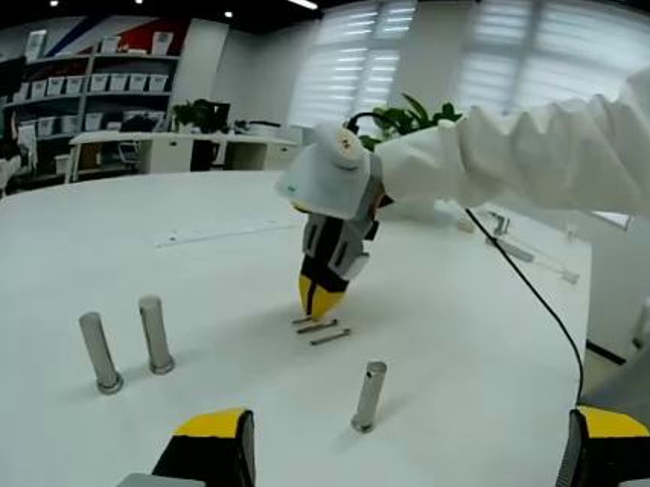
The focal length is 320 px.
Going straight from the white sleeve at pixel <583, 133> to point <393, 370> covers 0.29 m.
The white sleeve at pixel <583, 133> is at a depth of 0.20 m.
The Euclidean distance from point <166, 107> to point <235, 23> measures 1.81 m.
